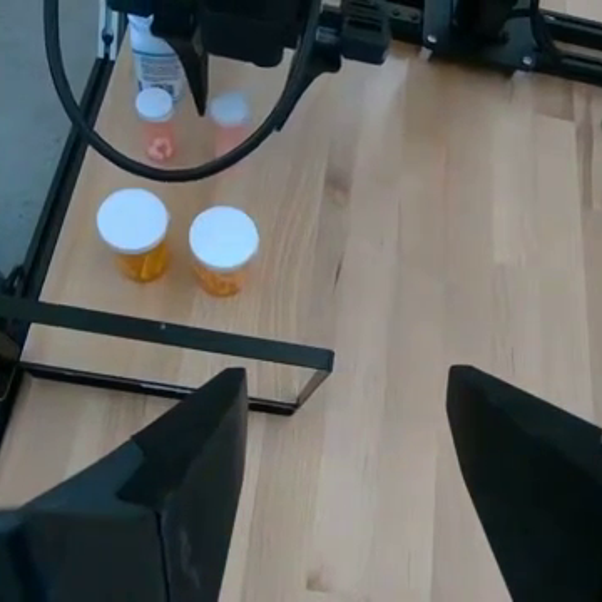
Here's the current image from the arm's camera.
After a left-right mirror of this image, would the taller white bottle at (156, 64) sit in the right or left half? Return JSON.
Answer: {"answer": "right"}
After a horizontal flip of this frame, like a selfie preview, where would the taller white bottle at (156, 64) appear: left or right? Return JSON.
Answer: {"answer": "right"}
